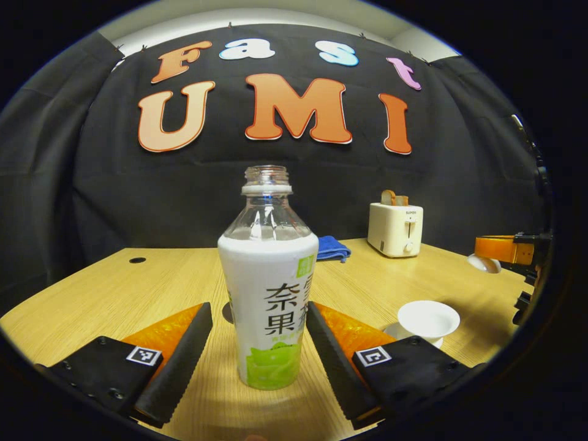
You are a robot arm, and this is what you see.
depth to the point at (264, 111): 54cm
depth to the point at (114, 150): 43cm
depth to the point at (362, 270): 45cm
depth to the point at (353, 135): 62cm
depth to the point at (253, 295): 10cm
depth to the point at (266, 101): 54cm
